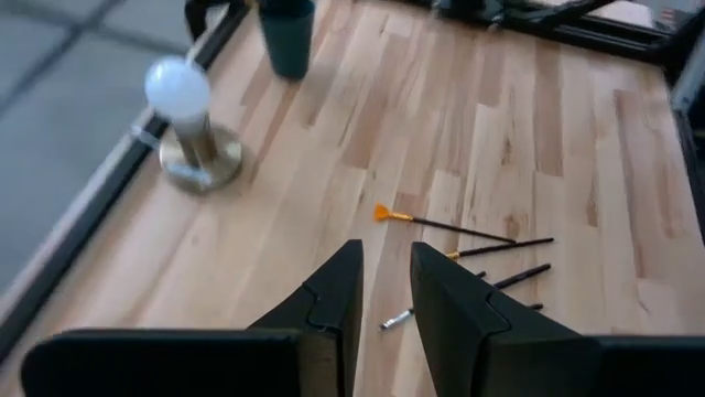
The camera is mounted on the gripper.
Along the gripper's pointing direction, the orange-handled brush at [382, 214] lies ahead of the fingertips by 31.5 centimeters.
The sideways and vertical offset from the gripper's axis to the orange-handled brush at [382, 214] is 2.4 centimeters to the right and 11.0 centimeters down.
